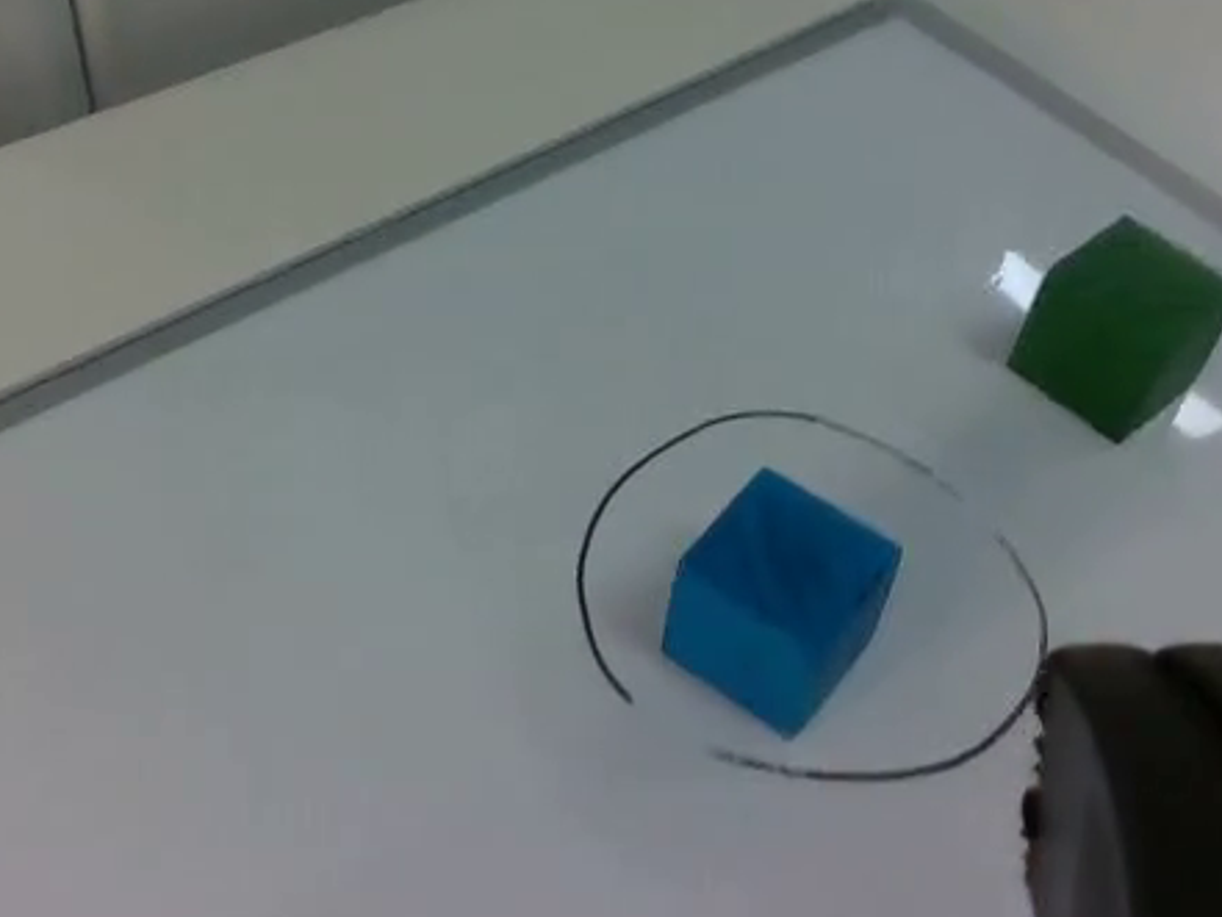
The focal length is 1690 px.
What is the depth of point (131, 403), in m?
0.602
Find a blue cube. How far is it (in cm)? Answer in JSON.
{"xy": [782, 599], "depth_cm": 49.3}
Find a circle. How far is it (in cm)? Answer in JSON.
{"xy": [588, 566], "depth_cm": 56.0}
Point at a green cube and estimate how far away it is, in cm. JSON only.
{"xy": [1123, 328], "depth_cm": 58.2}
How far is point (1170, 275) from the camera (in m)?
0.596
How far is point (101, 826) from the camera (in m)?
0.492
